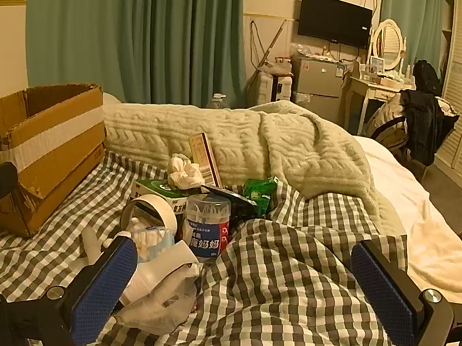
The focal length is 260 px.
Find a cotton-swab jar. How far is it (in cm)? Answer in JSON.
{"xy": [209, 226], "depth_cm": 32.5}
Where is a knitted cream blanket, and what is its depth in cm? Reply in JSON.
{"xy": [246, 144], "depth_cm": 49.9}
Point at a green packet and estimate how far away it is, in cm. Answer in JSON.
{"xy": [260, 191], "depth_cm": 43.5}
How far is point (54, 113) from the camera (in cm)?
27.0
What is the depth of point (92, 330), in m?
0.061
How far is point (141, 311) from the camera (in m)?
0.166
